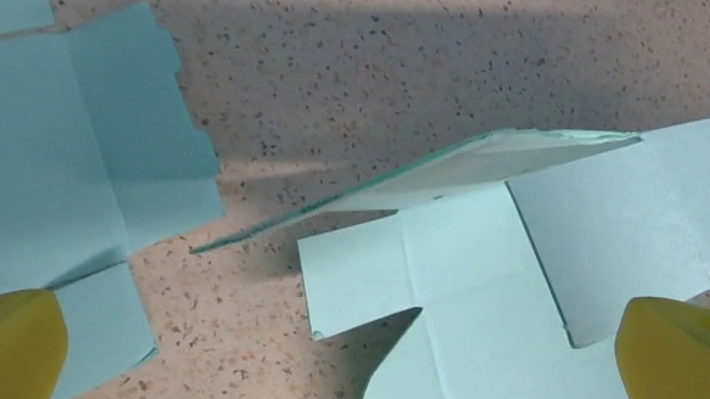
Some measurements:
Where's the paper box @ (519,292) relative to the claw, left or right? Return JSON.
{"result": "right"}
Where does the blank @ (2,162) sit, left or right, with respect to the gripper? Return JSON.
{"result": "left"}
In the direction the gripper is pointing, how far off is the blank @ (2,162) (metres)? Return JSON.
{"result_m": 0.108}
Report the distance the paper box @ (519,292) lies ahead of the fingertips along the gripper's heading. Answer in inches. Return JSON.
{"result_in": 5.1}
